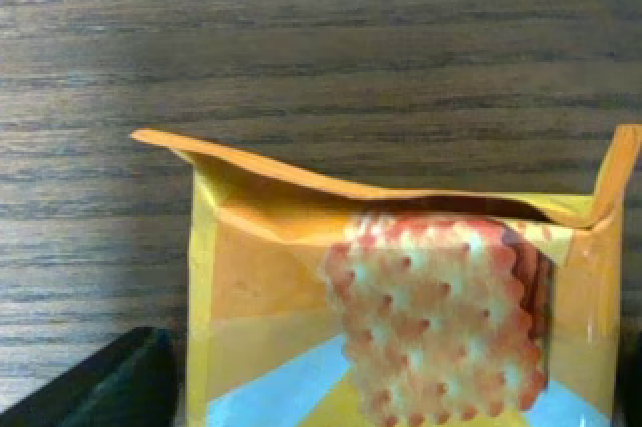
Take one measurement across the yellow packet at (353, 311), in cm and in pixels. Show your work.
True size ≈ 5.1 cm
Opposite edges: (189, 313), (618, 309)
Apparent size = √((618 - 189)² + (313 - 309)²) = 429 px
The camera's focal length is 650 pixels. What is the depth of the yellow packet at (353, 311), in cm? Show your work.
Distance from the camera = focal length × true size / apparent size = 650 × 5.1 / 429 = 7.7 cm
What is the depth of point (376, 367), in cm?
7.3
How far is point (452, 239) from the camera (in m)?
0.072
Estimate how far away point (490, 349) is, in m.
0.072
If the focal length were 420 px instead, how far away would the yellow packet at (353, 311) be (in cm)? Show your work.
Distance from the camera = focal length × true size / apparent size = 420 × 5.1 / 429 = 5.0 cm
